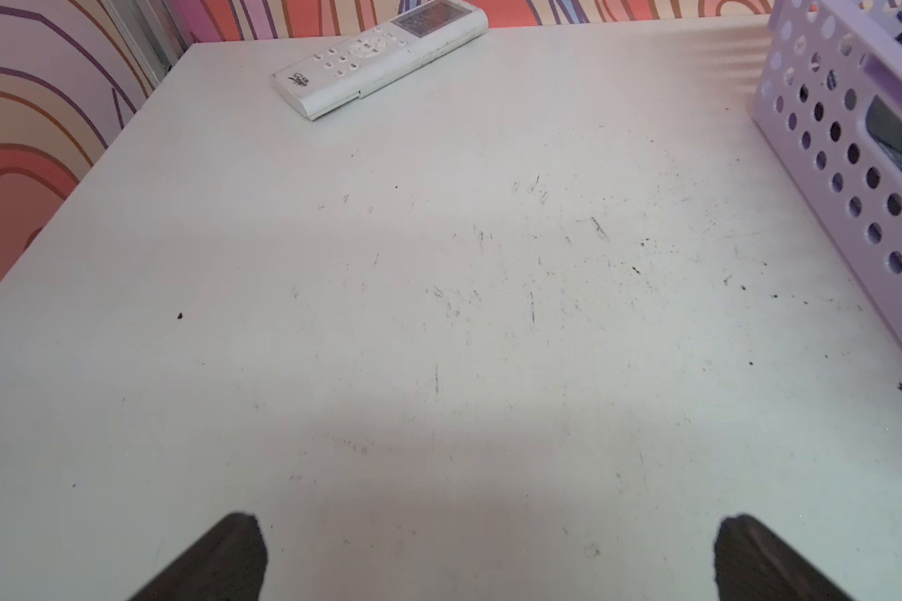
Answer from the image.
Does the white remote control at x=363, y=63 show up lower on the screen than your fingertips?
no

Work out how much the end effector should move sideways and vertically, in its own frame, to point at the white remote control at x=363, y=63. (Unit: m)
left by 0.084 and up by 0.059

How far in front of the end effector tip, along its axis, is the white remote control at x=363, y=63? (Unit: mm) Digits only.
294

